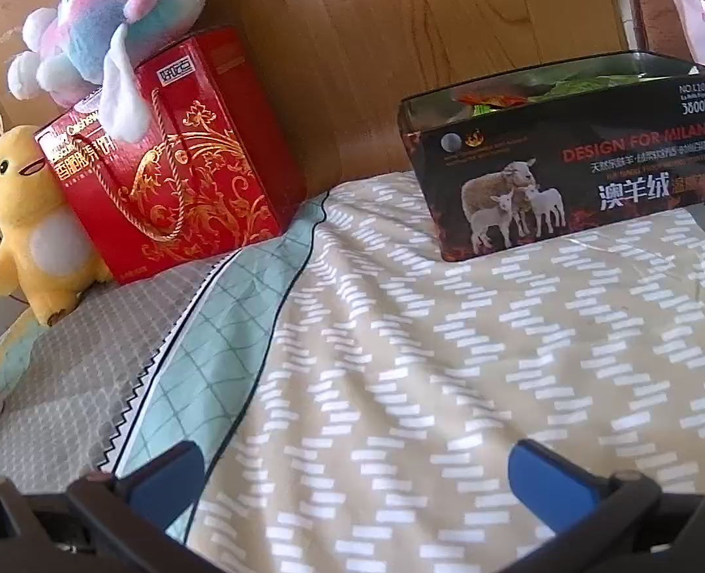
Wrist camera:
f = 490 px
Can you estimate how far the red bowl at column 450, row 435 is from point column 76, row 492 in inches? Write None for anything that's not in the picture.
None
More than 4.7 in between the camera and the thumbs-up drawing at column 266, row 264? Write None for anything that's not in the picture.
None
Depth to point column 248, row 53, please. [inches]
It's about 17.1 in away.
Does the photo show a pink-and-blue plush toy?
yes
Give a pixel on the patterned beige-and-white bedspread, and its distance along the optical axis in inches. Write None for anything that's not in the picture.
column 482, row 380, 8.1 in
